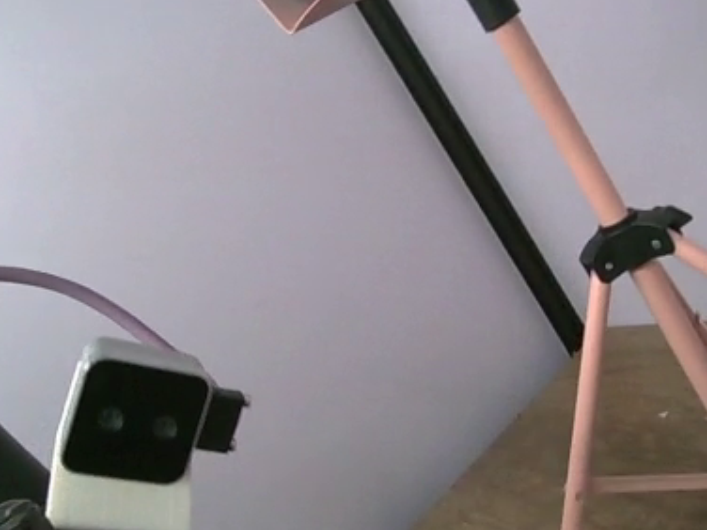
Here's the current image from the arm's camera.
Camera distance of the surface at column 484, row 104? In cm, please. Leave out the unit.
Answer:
91.2
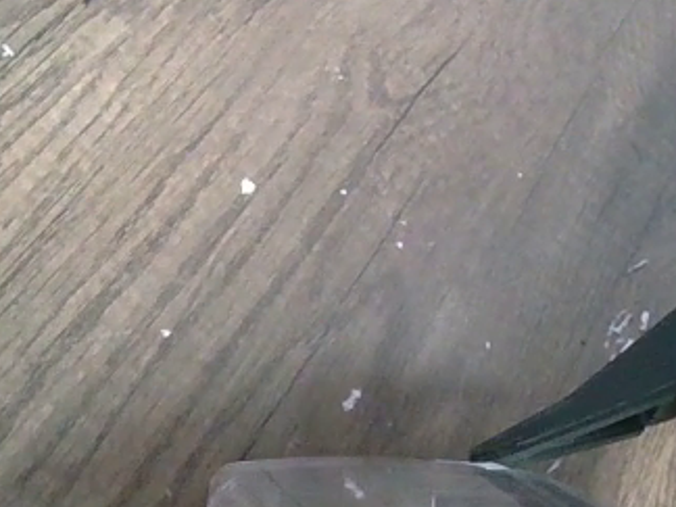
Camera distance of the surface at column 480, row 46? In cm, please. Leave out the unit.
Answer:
34.9
